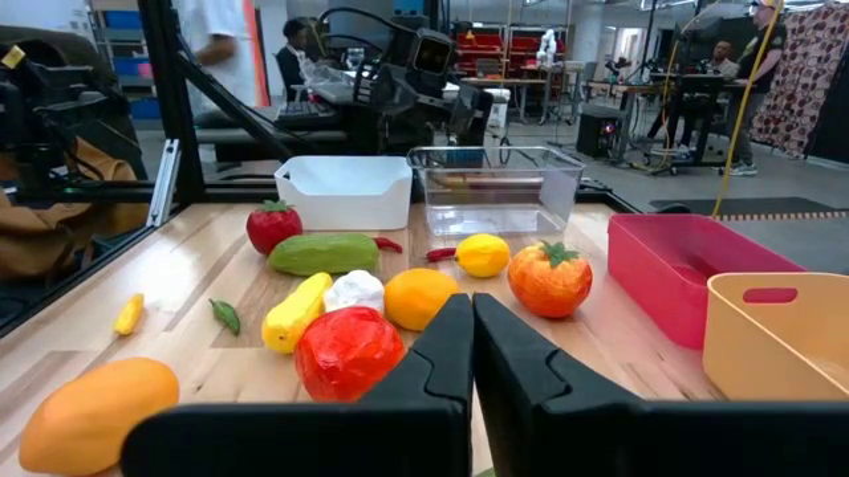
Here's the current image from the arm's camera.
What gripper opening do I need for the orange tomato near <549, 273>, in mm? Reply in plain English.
For the orange tomato near <549, 273>, the width is 74 mm.

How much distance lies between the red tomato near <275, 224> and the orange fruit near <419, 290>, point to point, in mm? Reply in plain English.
The estimated distance from the orange fruit near <419, 290> to the red tomato near <275, 224> is 222 mm.

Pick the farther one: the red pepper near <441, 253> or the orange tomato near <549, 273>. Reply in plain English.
Of the pair the red pepper near <441, 253> and the orange tomato near <549, 273>, the one farther out is the red pepper.

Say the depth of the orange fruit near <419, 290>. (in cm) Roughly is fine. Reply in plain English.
From where the picture was taken, the orange fruit near <419, 290> is about 38 cm away.

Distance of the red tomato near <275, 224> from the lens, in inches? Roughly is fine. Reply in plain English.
From the lens, the red tomato near <275, 224> is about 20 in away.

